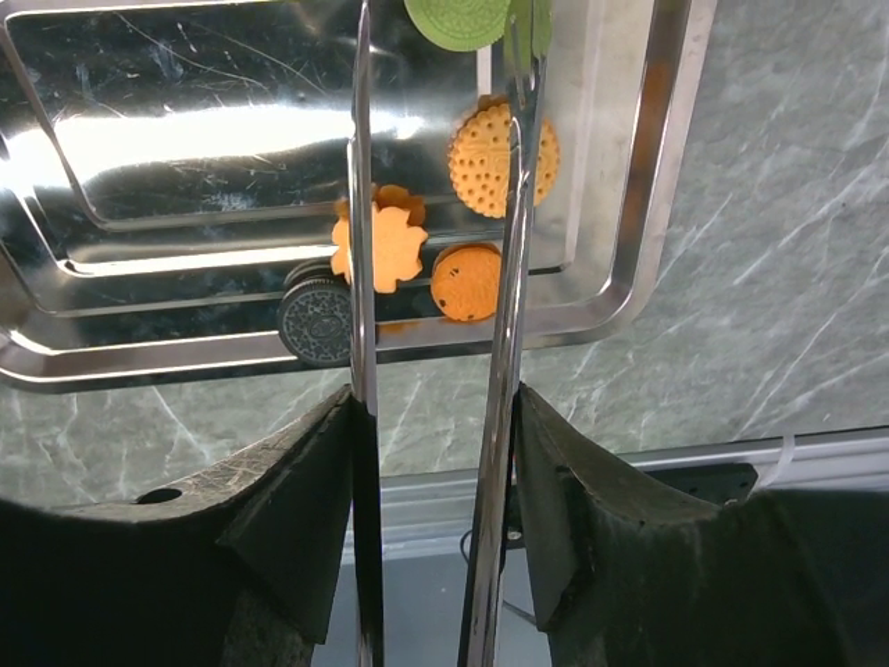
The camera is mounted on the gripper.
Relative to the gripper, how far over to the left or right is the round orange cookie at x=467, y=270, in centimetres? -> Right: 1.0cm.
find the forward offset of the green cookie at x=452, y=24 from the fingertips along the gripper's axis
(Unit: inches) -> 5.3in.
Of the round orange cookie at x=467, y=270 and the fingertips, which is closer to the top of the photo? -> The round orange cookie at x=467, y=270.
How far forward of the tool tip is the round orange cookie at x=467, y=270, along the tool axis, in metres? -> 0.112m.
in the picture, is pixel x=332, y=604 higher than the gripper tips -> No.
